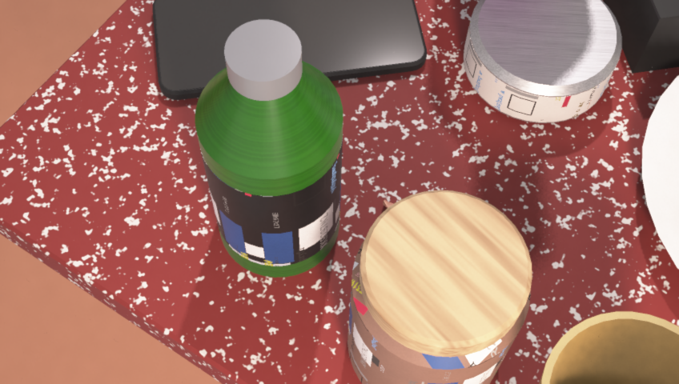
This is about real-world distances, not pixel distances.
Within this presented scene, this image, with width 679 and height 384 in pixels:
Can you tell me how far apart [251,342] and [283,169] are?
11.6cm

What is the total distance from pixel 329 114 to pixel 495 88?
0.497 ft

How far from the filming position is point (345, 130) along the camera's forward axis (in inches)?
20.21

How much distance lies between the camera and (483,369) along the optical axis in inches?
14.92

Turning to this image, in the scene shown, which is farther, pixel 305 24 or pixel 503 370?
pixel 305 24

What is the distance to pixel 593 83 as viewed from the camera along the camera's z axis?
0.492 metres

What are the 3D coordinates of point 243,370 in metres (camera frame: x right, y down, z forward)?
(-0.047, 0.088, 0.447)

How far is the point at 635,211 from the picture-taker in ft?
1.613

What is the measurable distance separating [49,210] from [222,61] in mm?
128

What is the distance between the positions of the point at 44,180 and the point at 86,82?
2.63 inches

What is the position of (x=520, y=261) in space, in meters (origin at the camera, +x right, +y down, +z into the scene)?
(0.073, 0.028, 0.366)

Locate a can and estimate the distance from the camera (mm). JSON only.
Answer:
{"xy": [541, 56], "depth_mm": 496}

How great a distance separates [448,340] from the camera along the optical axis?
1.149 feet

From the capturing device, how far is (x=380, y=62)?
526mm

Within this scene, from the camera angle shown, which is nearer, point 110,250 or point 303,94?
point 303,94

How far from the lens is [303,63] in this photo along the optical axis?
15.15 inches

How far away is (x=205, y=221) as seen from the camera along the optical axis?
485 mm

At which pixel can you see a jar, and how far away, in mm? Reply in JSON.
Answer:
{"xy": [437, 292], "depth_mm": 359}

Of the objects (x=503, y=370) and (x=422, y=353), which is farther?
(x=503, y=370)
